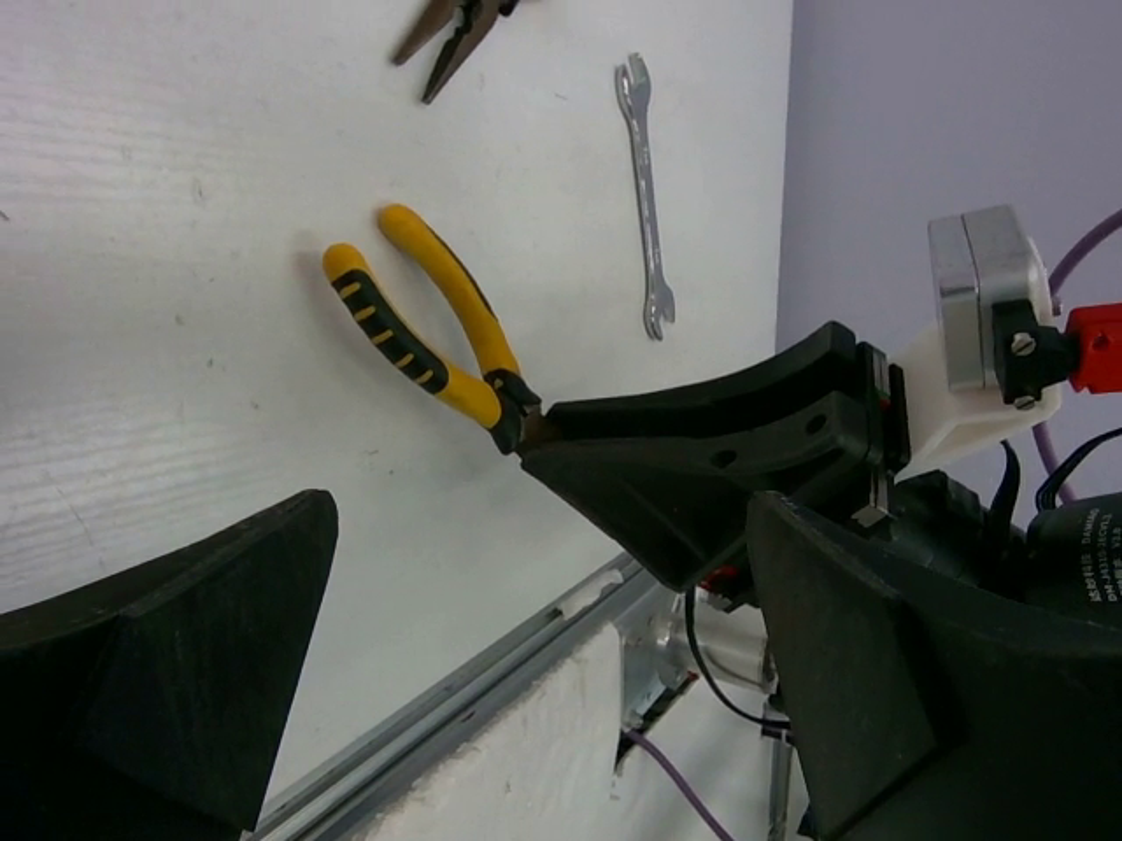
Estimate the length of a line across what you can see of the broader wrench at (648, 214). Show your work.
True size ≈ 16.7 cm
Endpoints: (630, 55), (662, 327)
Size in the image = √((662 − 630)² + (327 − 55)²) = 274 px
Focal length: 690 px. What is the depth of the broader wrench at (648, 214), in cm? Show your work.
Depth = focal length × true size / size in the image = 690 × 16.7 / 274 = 42.1 cm
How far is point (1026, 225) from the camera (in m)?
0.605
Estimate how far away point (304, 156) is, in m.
0.225
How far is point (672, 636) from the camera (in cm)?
51.5
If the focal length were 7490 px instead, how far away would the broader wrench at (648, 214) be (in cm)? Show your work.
Depth = focal length × true size / size in the image = 7490 × 16.7 / 274 = 456.5 cm
